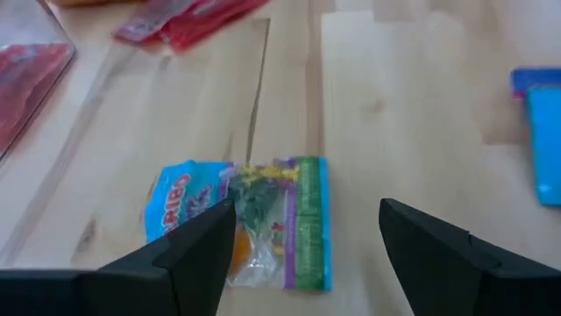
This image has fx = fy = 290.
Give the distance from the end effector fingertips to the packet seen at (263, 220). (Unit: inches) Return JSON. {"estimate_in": 1.5}
